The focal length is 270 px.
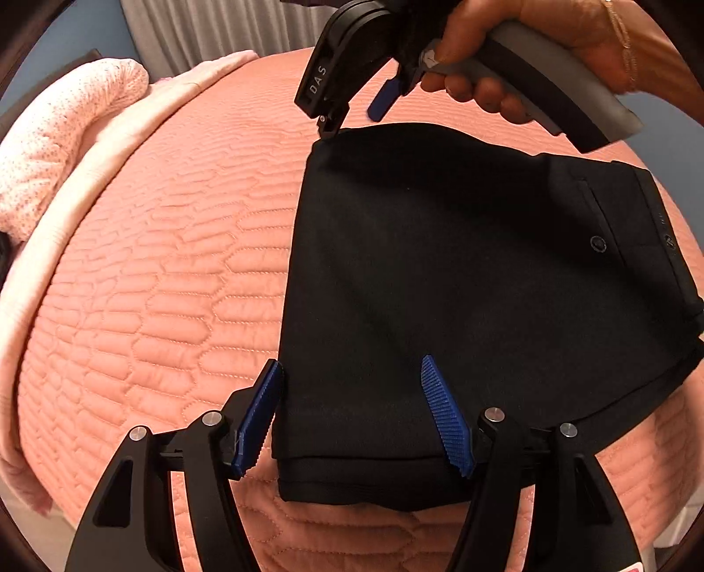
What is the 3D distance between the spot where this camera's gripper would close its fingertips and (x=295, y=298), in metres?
0.046

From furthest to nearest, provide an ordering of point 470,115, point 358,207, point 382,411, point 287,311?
point 470,115
point 358,207
point 287,311
point 382,411

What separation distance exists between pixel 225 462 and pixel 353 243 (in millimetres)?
124

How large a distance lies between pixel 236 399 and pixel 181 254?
0.470 feet

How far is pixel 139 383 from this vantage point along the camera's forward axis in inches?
4.85

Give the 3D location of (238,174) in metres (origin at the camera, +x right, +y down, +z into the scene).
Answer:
(-0.107, -0.114, 0.220)

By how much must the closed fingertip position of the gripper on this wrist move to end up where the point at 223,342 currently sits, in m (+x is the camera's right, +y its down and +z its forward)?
(-0.070, -0.010, 0.004)

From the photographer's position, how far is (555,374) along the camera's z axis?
0.107 metres

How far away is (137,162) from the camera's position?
0.303 meters

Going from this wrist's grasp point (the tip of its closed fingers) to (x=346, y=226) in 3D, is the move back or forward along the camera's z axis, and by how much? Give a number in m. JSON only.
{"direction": "forward", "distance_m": 0.027}

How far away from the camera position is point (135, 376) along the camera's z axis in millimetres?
126

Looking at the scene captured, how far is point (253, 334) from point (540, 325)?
0.503 feet

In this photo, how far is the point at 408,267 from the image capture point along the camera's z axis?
0.142 m

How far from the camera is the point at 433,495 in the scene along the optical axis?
85mm

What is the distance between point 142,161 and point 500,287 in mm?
494

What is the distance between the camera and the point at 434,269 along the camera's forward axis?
0.141 metres

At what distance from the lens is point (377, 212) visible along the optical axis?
16.0cm

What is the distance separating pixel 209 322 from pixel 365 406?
9.9cm

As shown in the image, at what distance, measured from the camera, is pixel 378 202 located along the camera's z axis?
0.163m

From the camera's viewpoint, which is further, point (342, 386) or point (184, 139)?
point (184, 139)

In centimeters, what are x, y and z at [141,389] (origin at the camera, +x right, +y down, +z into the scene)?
(-12.9, 5.7, 12.1)

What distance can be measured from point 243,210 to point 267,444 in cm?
16.3

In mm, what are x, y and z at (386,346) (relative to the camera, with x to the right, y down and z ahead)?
(16, 24, 125)

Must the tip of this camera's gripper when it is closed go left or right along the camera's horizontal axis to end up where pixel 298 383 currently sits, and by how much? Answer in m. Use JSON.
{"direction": "left", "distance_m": 0.025}

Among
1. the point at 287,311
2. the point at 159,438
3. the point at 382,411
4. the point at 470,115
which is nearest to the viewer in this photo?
the point at 159,438

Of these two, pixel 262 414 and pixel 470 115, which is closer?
pixel 262 414
